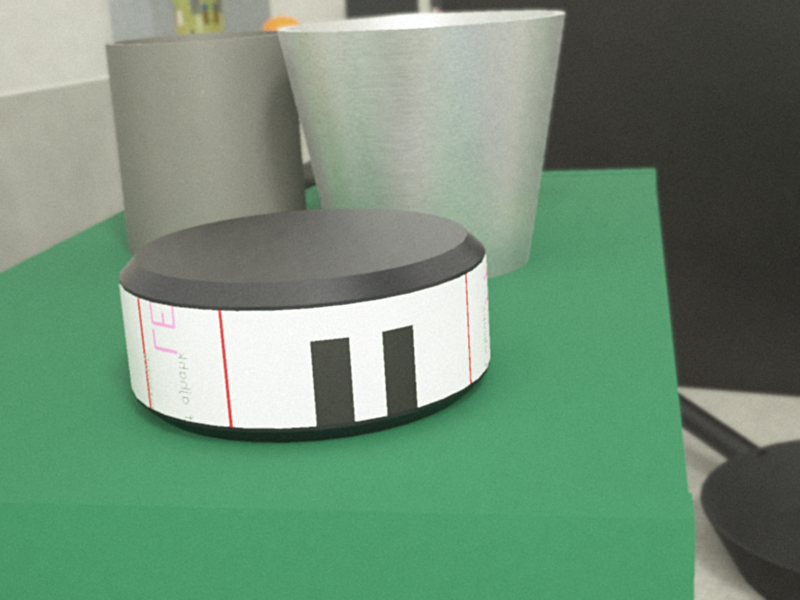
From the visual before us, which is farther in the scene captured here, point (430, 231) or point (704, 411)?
point (704, 411)

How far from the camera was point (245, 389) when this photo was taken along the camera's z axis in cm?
25.4

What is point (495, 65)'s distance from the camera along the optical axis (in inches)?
14.08

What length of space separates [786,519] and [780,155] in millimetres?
351

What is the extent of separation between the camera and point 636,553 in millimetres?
217

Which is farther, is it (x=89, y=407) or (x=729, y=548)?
(x=729, y=548)

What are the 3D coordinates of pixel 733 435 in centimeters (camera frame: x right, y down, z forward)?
(25.0, 10.2, 92.6)

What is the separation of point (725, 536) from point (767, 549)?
0.084m

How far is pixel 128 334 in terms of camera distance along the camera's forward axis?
277 mm

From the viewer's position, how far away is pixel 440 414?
272 mm

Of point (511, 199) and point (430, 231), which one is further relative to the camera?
point (511, 199)

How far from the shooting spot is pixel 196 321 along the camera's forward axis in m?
0.254

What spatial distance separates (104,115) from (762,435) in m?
0.681

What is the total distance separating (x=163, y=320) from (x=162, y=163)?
17.2 centimetres

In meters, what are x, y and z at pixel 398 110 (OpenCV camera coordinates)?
(0.000, -0.055, 0.359)

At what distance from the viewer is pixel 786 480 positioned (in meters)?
0.907

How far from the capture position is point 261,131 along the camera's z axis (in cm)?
42.5

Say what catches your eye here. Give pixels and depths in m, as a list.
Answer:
- mug [204, 130]: 0.416 m
- cup [431, 117]: 0.359 m
